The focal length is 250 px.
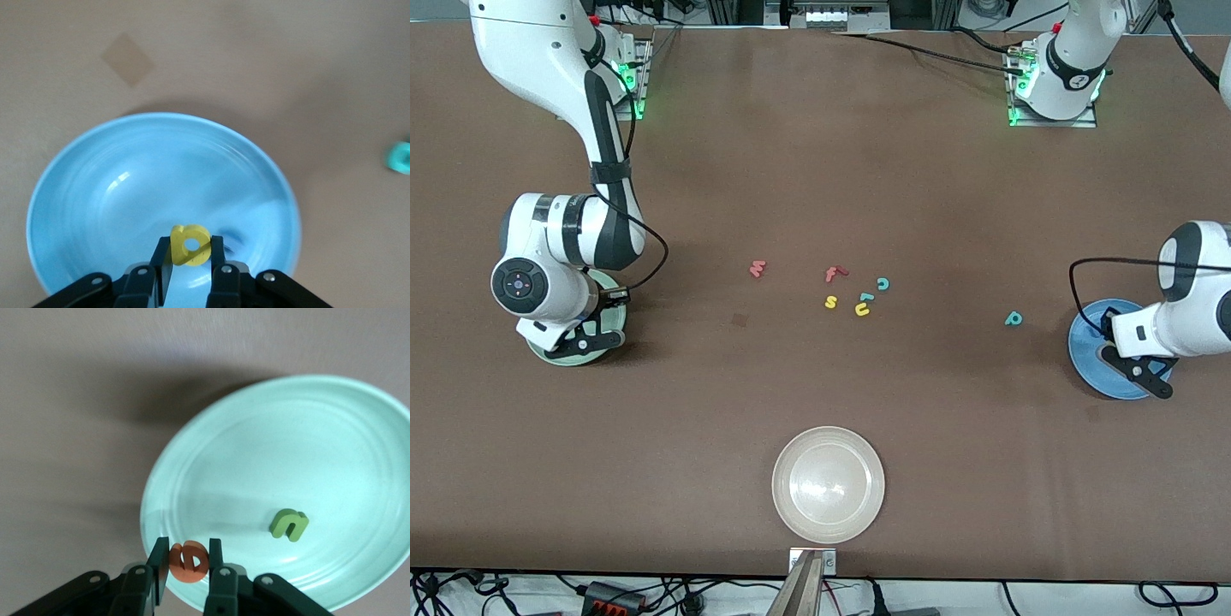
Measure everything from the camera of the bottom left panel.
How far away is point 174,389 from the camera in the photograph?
157 millimetres

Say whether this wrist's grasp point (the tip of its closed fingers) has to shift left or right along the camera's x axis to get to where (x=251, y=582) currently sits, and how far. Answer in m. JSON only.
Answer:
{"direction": "right", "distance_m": 0.032}

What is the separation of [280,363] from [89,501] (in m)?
0.165

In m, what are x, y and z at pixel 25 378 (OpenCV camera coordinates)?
(-0.112, -0.052, 0.152)

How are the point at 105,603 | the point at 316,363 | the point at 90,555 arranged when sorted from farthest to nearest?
the point at 90,555 → the point at 316,363 → the point at 105,603

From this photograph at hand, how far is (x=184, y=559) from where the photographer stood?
145 millimetres

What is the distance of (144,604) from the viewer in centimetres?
9.0

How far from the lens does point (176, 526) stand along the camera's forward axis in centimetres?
18.5

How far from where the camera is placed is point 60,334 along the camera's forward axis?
0.143 metres

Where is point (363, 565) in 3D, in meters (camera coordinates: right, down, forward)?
(0.128, 0.083, 0.200)

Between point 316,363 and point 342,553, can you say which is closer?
point 316,363

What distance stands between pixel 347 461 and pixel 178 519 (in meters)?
0.129

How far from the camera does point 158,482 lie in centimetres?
15.4

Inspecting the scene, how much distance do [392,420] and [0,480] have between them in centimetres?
26.5

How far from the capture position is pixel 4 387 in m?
0.153

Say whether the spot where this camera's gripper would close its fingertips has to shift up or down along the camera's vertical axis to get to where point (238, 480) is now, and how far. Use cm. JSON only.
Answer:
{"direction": "up", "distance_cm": 4.7}

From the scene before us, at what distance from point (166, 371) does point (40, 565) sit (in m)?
0.193

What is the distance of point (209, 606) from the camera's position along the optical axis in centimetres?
8.8

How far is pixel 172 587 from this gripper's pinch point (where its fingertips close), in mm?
42

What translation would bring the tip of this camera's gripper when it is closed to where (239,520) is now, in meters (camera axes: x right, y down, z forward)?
(0.037, -0.015, 0.028)

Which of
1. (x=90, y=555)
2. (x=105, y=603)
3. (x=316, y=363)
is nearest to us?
(x=105, y=603)

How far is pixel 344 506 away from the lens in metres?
0.191

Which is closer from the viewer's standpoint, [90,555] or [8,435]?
[8,435]

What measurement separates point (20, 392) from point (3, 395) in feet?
0.037

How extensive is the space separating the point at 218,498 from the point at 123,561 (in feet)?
0.333

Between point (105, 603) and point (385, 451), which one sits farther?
point (385, 451)

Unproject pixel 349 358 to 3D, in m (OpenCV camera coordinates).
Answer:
(0.090, -0.065, 0.154)
